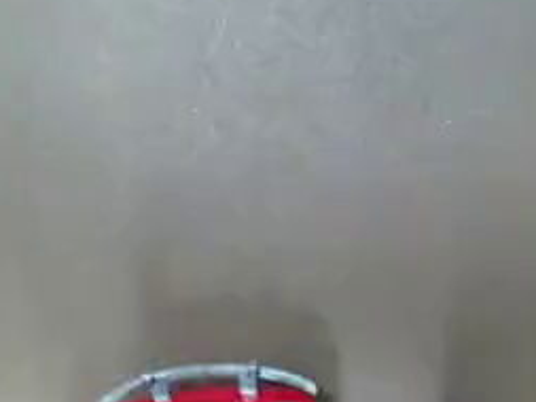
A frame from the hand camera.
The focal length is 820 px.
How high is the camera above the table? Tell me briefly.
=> It's 16.3 centimetres up.
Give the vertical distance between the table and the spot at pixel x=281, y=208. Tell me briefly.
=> It's 0.0 centimetres up.
